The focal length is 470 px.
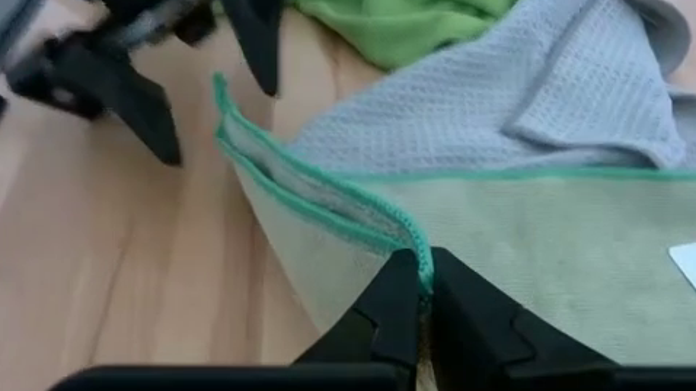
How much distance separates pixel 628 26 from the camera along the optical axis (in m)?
0.34

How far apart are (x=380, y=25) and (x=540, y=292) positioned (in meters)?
0.21

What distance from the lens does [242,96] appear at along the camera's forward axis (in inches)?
12.51

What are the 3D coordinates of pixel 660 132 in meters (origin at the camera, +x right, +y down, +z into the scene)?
(0.196, -0.039, 0.284)

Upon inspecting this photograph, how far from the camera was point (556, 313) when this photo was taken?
230 millimetres

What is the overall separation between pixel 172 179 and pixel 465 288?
0.744 feet

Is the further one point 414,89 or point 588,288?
point 414,89

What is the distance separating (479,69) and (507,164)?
75mm

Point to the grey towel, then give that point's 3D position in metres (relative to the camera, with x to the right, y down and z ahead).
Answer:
(545, 83), at (0.138, -0.078, 0.321)

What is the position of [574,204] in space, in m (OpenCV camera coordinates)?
(0.132, 0.005, 0.268)

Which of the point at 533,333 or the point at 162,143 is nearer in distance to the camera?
the point at 533,333

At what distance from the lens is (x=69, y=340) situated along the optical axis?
0.22 metres

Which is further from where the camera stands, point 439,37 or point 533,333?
point 439,37

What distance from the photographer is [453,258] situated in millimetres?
100

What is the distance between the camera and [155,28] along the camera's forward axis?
0.861ft

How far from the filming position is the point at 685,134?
1.011 ft

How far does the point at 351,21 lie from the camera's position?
1.142 ft

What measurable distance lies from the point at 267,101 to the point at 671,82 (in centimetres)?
30.6
